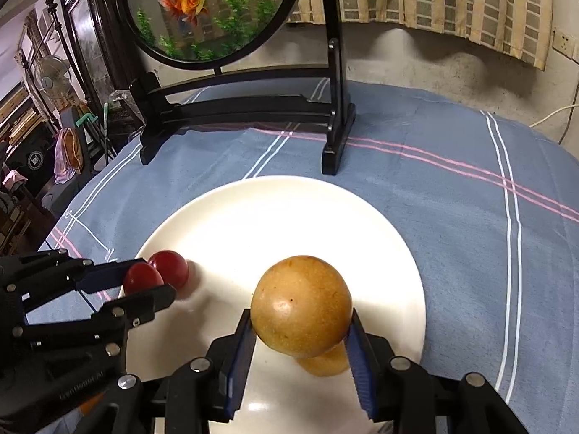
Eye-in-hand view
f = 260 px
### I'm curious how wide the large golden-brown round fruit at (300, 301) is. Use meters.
0.043 meters

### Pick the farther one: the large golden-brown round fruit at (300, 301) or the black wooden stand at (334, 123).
the black wooden stand

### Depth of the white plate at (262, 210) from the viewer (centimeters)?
24.7 centimeters

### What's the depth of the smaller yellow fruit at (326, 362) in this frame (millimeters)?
149 millimeters

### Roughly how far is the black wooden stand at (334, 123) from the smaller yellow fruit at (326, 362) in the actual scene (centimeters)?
25.1 centimeters

